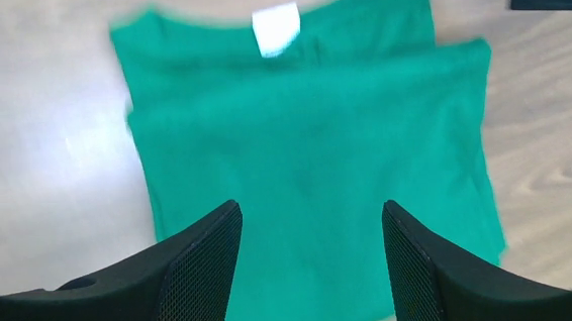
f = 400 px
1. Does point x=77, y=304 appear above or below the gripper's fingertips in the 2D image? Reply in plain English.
In the 2D image, point x=77, y=304 is below the gripper's fingertips.
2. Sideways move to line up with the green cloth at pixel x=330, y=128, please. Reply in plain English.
Around 0.9 centimetres to the right.
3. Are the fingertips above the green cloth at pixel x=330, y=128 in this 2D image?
No.
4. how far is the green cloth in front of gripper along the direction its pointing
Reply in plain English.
Around 10.2 centimetres to go.
